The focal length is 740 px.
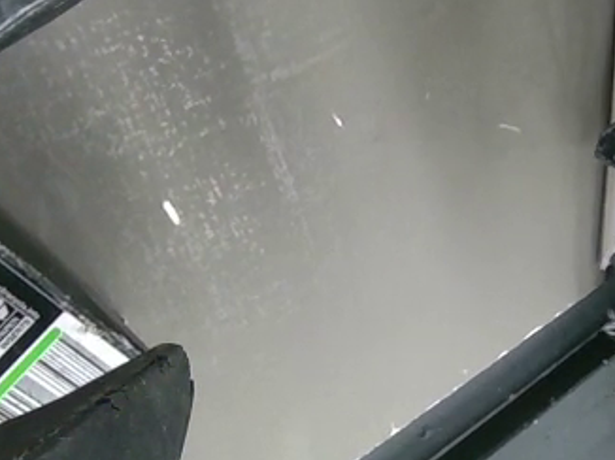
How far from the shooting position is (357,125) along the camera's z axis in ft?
0.81

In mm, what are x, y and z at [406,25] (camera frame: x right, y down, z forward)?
(34, -69, 250)

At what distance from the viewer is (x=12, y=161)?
198 mm

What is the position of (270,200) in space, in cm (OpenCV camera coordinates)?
(-1.1, -0.9, 23.7)

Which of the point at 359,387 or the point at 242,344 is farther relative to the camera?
the point at 359,387

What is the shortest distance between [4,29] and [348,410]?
0.580 feet

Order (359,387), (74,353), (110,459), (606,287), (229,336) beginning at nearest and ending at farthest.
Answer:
(110,459) < (74,353) < (229,336) < (359,387) < (606,287)

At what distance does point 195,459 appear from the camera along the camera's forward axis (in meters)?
0.24

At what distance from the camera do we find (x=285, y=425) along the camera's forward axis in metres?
0.26

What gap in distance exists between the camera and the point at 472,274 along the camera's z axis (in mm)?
288

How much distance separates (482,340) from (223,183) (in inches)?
5.24

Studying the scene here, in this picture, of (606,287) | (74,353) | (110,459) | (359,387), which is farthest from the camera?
(606,287)

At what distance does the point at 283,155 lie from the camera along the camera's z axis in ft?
0.78

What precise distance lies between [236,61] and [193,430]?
116 millimetres

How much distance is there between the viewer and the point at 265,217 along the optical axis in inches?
9.34

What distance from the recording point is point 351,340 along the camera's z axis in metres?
0.26

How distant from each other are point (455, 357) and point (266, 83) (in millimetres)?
135

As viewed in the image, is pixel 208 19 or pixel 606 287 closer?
pixel 208 19

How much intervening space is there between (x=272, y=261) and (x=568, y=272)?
0.15 metres

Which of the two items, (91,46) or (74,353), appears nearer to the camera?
(74,353)

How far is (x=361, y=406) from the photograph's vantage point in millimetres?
272

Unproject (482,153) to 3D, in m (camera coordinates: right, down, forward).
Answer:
(0.067, -0.029, 0.278)

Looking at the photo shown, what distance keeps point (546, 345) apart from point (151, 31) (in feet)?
0.73
